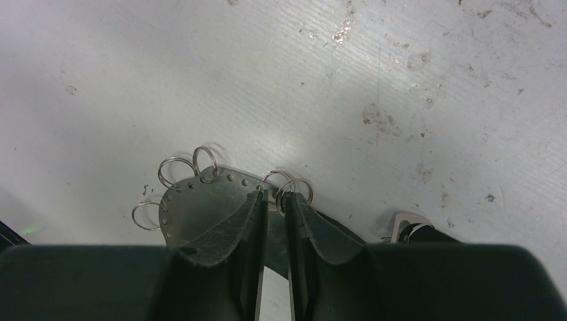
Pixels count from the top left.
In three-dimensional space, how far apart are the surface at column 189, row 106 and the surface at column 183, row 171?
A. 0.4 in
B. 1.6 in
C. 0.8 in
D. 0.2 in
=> B.
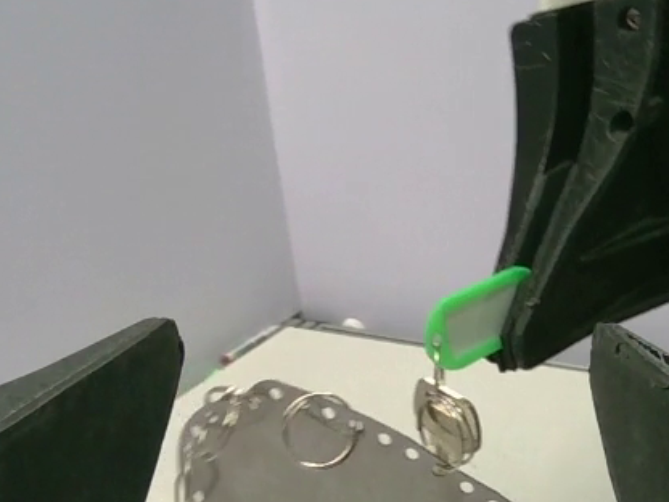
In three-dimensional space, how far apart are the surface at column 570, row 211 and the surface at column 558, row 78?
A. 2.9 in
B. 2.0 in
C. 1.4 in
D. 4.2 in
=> B.
